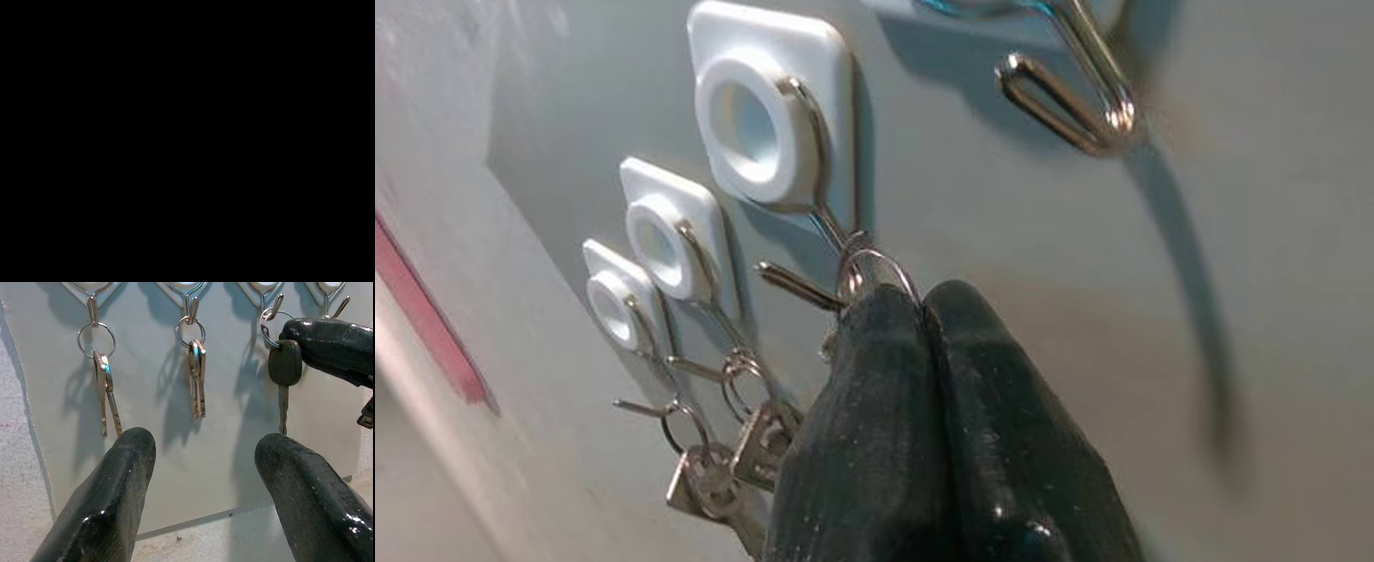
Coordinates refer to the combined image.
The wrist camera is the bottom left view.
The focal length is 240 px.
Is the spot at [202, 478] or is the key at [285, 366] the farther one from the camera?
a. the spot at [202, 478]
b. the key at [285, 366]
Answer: a
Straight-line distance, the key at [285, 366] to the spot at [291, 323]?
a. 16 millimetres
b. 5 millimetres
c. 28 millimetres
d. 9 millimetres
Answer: c
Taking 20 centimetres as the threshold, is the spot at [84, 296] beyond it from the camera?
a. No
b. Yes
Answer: a
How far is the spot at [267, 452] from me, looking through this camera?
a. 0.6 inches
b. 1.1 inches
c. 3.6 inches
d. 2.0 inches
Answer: c
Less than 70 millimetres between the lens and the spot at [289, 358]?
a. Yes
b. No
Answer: b
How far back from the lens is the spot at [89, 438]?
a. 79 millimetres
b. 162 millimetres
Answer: b
